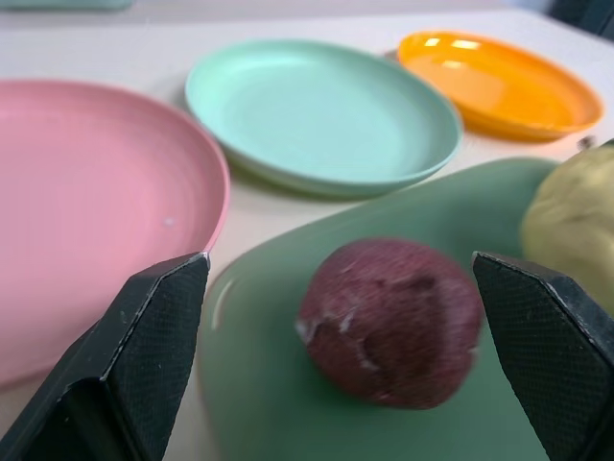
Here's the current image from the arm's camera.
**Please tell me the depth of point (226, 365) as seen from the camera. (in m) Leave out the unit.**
0.143

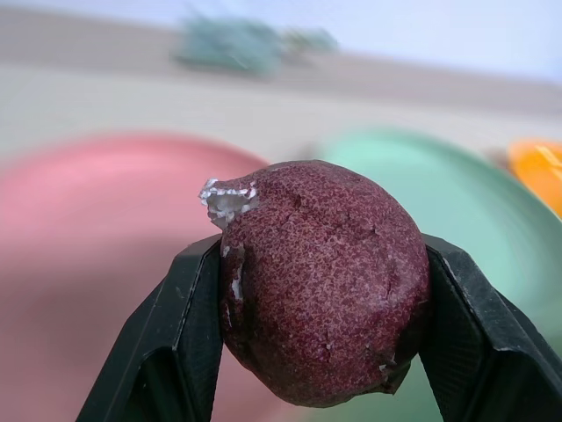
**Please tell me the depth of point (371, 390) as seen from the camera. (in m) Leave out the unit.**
0.073

